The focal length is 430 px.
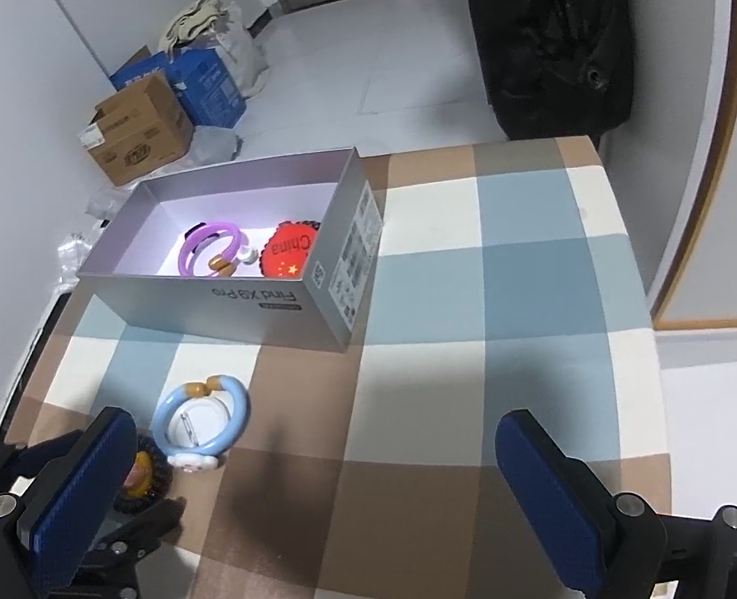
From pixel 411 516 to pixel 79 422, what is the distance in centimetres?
23.4

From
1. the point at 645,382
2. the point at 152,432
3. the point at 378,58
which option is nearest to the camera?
the point at 645,382

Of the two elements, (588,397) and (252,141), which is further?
(252,141)

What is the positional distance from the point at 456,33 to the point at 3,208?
1585 millimetres

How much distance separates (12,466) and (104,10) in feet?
5.01

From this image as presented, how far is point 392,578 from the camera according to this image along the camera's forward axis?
0.501ft

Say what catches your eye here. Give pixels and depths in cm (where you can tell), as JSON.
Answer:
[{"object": "checked table", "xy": [482, 291], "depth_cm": 22.6}, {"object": "box", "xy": [236, 302], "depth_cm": 20.9}, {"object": "purple bracelet", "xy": [208, 249]}]

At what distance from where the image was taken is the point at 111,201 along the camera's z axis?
1.04 meters

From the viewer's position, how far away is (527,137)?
45.7 centimetres

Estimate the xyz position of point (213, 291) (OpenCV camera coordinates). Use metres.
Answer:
(-0.078, -0.004, 0.206)

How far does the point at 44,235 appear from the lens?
2.975 feet

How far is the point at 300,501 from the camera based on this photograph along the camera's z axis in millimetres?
185

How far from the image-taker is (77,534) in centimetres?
6.2

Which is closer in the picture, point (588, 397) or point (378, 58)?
point (588, 397)

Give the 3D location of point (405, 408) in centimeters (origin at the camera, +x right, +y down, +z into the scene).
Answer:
(1.8, 5.2, 20.0)

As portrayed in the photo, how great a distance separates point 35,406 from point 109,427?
0.28 meters

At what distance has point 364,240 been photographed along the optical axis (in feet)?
0.81

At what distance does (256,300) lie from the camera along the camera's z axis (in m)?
0.20
